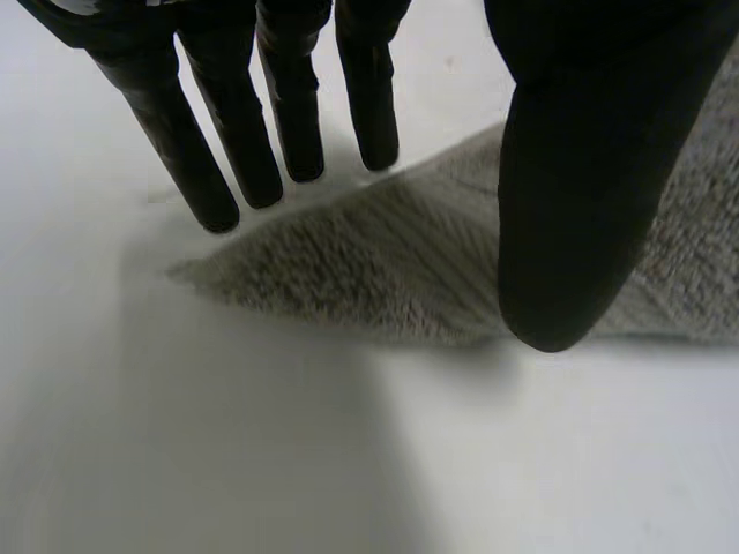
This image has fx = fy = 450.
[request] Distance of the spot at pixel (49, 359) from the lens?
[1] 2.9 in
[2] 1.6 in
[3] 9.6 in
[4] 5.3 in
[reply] 4
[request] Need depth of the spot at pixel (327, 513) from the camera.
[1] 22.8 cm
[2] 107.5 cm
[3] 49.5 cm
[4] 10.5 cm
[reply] 4
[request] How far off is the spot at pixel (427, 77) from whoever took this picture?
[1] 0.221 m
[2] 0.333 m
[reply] 1
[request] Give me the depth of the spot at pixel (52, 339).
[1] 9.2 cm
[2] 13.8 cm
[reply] 2
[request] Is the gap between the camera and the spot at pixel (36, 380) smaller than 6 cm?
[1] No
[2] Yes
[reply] 1
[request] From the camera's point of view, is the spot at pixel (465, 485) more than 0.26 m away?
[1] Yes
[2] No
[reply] 2
